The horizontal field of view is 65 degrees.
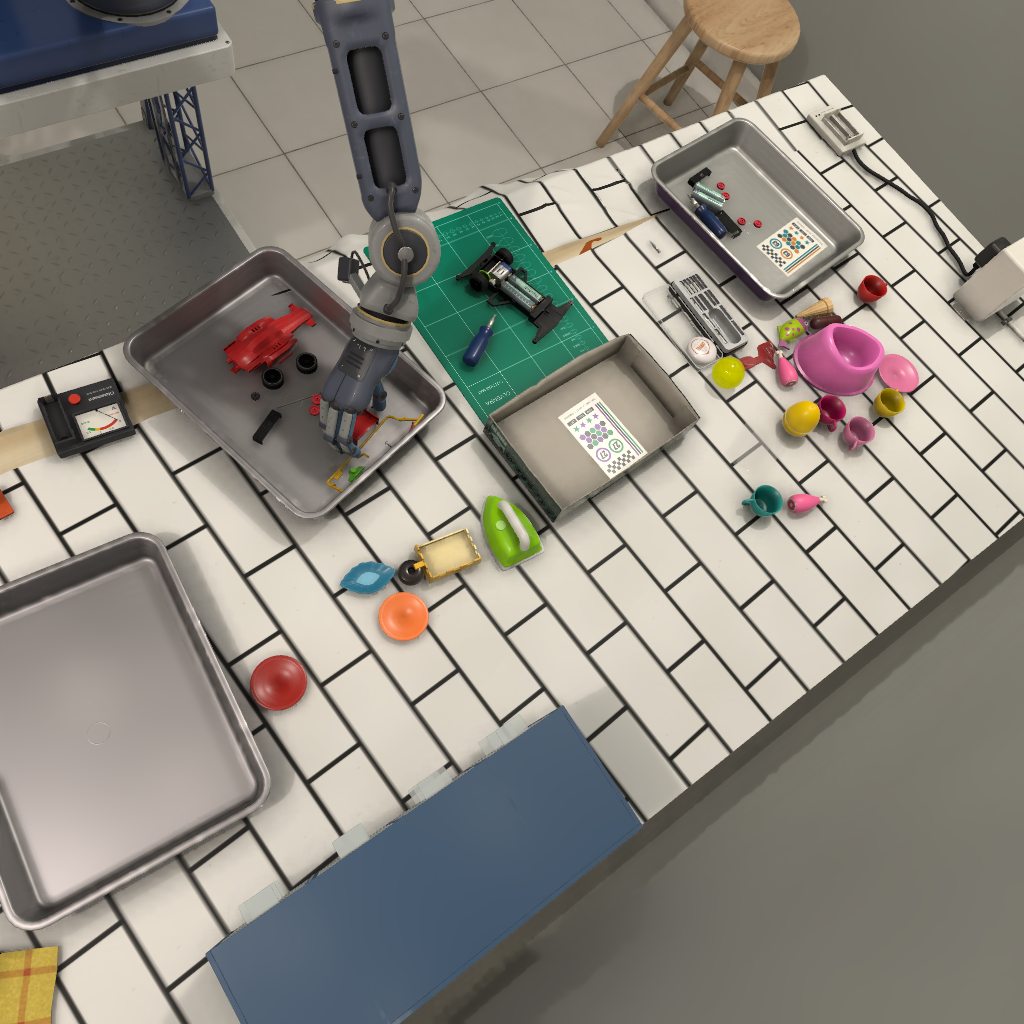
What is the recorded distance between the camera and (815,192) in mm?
1213

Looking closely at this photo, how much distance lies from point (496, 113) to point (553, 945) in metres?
2.11

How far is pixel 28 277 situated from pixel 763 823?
1613 millimetres

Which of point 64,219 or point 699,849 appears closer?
point 699,849

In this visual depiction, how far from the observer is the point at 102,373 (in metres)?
0.91

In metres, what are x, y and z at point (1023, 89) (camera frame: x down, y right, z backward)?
(-0.957, 1.159, -1.809)

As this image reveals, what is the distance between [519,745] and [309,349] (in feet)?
1.80

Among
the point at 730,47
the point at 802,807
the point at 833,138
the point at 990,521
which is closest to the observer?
the point at 802,807

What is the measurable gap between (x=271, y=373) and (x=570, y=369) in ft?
1.19

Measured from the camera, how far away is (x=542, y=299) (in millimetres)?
1064

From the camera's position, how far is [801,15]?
215.8 cm

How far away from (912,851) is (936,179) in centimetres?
207.8

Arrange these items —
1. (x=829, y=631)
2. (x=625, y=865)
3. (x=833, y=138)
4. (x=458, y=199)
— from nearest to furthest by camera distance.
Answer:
(x=625, y=865) < (x=829, y=631) < (x=833, y=138) < (x=458, y=199)

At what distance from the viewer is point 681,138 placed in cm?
124.8

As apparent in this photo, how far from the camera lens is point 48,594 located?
80.2 cm

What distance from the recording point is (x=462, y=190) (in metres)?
2.10

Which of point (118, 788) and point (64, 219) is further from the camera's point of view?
point (64, 219)

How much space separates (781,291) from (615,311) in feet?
0.87

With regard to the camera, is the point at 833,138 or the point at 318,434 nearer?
the point at 318,434

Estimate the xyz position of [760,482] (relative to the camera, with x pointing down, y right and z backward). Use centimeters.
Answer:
(-3.8, 32.2, -103.4)

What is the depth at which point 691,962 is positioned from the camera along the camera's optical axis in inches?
21.77

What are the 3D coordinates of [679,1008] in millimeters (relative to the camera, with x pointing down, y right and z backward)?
(312, 105, -501)

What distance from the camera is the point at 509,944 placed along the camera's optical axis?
910mm
